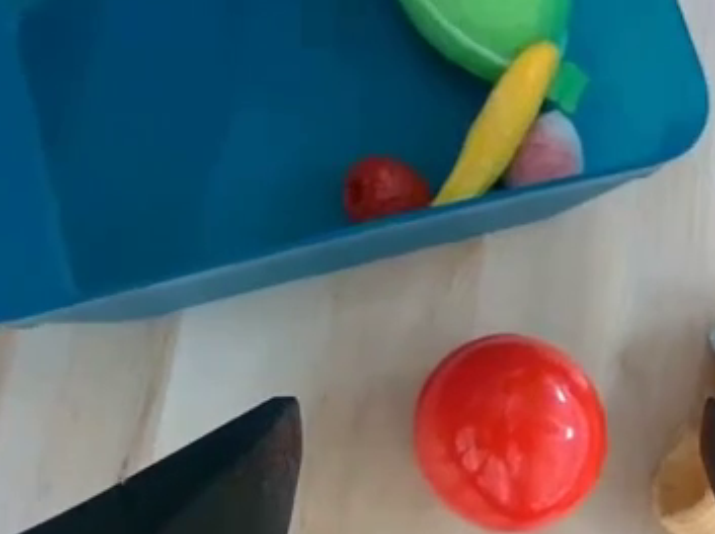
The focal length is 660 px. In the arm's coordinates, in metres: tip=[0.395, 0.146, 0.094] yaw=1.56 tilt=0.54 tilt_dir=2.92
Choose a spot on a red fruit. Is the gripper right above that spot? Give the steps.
Red fruit: at (509, 431)
Where the gripper would land: (466, 427)
Gap right in the picture ≈ 0.011 m
Gap up in the picture ≈ -0.001 m
Picture right, in the arm's axes = (cos(yaw), sin(yaw)) = (cos(1.56), sin(1.56)) = (0.011, 1.000)
Picture up, in the arm's axes = (-sin(yaw), cos(yaw)) = (-1.000, 0.011)
Move = gap right × picture right + gap up × picture up = 0.011 × (0.011, 1.000) + (-0.001) × (-1.000, 0.011) = (0.001, 0.011) m
Goal = tip + move = (0.395, 0.146) + (0.001, 0.011) = (0.396, 0.157) m
Length of the move = √(0.001² + 0.011²) = 0.011 m
Lined up (within 0.02 m)? 0.011 < 0.02, so yes
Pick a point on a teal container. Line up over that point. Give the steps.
Teal container: at (118, 134)
Where the gripper would land: (466, 427)
Gap right in the picture ≈ -0.104 m
Gap up in the picture ≈ 0.089 m
Picture right, in the arm's axes = (cos(yaw), sin(yaw)) = (cos(1.56), sin(1.56)) = (0.011, 1.000)
Picture up, in the arm's axes = (-sin(yaw), cos(yaw)) = (-1.000, 0.011)
Move = gap right × picture right + gap up × picture up = -0.104 × (0.011, 1.000) + 0.089 × (-1.000, 0.011) = (-0.090, -0.103) m
Goal = tip + move = (0.395, 0.146) + (-0.090, -0.103) = (0.305, 0.043) m
Length of the move = √((-0.090)² + (-0.103)²) = 0.137 m
Already lined up (within 0.02 m)? 0.137 ≥ 0.02, so no
